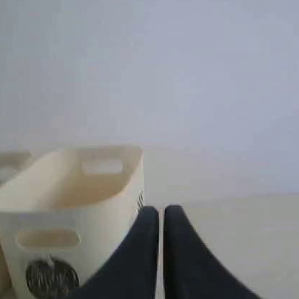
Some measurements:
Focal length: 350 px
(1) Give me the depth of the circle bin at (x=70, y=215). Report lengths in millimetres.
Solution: Somewhere near 415 mm.
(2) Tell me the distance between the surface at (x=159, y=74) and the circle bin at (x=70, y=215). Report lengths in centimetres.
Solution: My estimate is 32.7 cm.
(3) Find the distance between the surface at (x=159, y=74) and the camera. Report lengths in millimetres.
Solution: It's roughly 637 mm from the lens.
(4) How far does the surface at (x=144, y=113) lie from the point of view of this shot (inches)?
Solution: That's 26.1 in.
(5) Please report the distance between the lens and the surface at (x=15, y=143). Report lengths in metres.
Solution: It's roughly 0.687 m from the lens.
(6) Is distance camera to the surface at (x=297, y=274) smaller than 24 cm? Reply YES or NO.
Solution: NO
